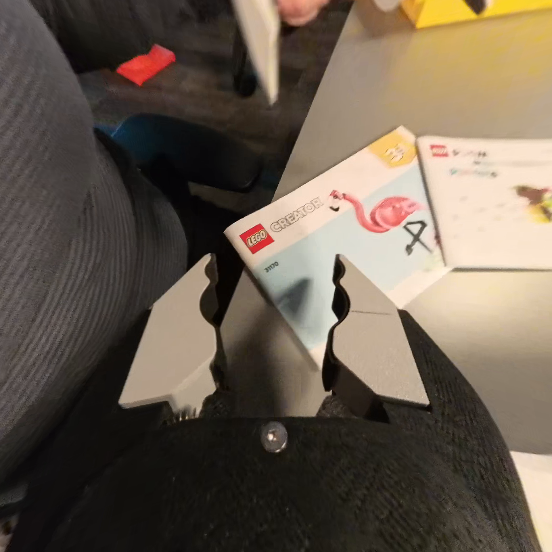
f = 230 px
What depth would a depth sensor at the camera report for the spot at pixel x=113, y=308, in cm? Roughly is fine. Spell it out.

Seventeen centimetres

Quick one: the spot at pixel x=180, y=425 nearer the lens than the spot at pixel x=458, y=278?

Yes

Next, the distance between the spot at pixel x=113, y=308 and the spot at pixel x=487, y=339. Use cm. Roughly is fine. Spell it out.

Twenty-six centimetres

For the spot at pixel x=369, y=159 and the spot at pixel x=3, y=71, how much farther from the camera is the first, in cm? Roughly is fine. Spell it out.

Eleven centimetres

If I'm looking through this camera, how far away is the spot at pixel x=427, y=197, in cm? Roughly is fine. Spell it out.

Nineteen centimetres

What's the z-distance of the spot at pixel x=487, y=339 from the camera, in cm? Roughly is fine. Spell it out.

Fifteen centimetres

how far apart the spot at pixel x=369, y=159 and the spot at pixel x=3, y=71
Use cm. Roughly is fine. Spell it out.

Twenty-three centimetres

